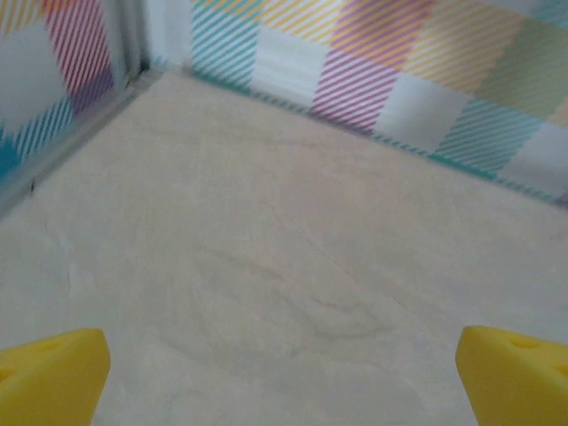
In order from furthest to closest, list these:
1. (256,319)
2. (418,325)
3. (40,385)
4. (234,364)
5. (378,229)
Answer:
1. (378,229)
2. (418,325)
3. (256,319)
4. (234,364)
5. (40,385)

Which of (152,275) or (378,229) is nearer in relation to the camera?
(152,275)

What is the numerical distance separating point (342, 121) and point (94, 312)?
36.7 cm

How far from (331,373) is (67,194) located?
0.27 metres

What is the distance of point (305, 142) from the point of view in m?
0.41

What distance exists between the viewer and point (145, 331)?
0.811ft

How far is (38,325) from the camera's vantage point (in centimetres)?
23.7

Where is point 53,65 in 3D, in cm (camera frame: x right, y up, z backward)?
(-24.4, 16.2, -37.4)

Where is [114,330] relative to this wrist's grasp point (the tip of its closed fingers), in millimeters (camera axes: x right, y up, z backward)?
(-116, -47, -151)

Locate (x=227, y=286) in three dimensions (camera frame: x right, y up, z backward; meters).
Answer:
(-0.041, -0.058, -0.280)

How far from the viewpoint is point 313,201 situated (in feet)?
1.17

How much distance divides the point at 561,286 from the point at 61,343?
429mm

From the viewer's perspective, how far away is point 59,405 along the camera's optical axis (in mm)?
74

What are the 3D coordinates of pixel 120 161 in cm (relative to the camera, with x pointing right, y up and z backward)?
(-15.7, 5.2, -34.2)

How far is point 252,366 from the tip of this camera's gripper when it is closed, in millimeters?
170

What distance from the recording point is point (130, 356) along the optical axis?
0.23 meters

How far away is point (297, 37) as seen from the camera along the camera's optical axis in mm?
410

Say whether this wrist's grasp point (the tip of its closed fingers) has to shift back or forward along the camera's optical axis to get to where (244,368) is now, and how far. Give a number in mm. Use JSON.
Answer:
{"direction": "forward", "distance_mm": 151}

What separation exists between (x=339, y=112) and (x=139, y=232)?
300mm

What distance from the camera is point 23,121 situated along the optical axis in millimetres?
362

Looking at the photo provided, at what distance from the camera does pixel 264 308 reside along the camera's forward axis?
27.5 centimetres

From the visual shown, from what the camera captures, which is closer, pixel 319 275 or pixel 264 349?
pixel 264 349

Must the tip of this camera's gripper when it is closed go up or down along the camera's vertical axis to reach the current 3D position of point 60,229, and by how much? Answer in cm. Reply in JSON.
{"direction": "up", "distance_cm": 2.3}

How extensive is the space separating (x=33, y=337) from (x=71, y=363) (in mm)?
200

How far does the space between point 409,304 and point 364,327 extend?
0.05 metres

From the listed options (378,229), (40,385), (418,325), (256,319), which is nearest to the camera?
(40,385)

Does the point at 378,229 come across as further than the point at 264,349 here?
Yes
